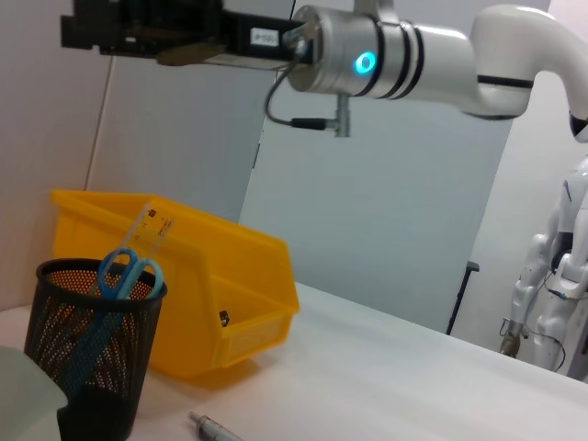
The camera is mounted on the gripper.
Query: Compute the depth of the blue scissors at x=130, y=276 in camera coordinates. Measure in centimetres. Number only.
Result: 38.3
Query: Which is further off, the spot at pixel x=548, y=132 or the spot at pixel x=448, y=175?
Result: spot at pixel x=548, y=132
Query: Camera distance of the spot at pixel x=465, y=147 (centimetres)? Number only.
Result: 92.7
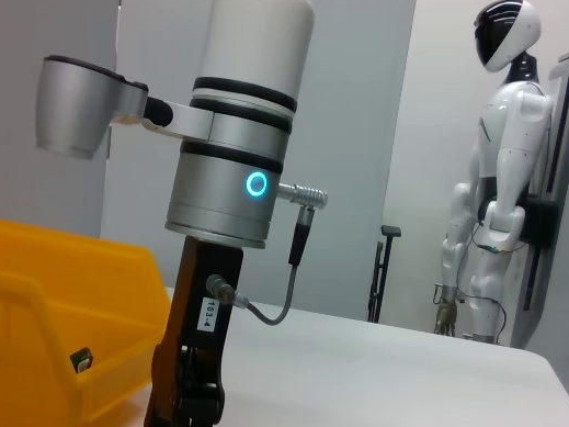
Query: Compute the depth of the spot at pixel x=349, y=304 in camera coordinates. Measure in centimetres. Number only.
Result: 97.6
Query: Which is further off, the spot at pixel x=511, y=315 or the yellow bin at x=23, y=343?
Result: spot at pixel x=511, y=315
Query: Camera distance of the spot at pixel x=488, y=317 (centimetres)? Number only.
Result: 186.2
